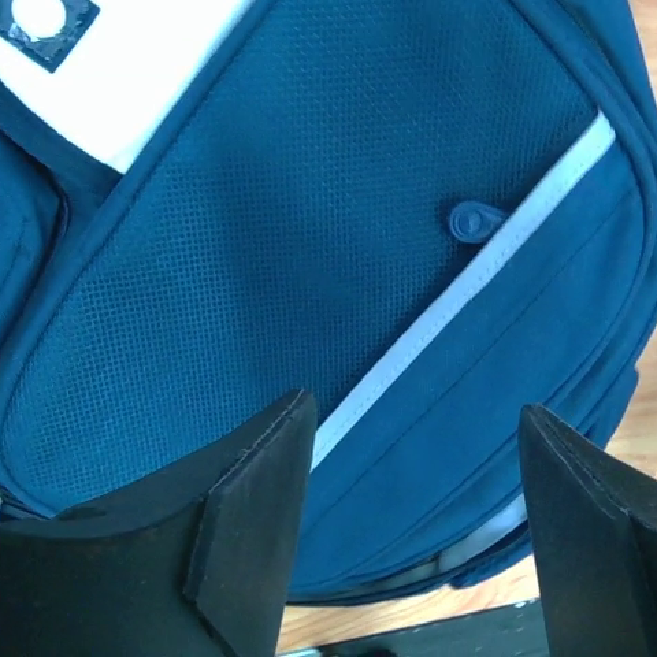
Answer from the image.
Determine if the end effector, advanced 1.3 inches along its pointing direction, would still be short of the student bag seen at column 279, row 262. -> yep
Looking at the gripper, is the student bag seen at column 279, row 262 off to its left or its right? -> left
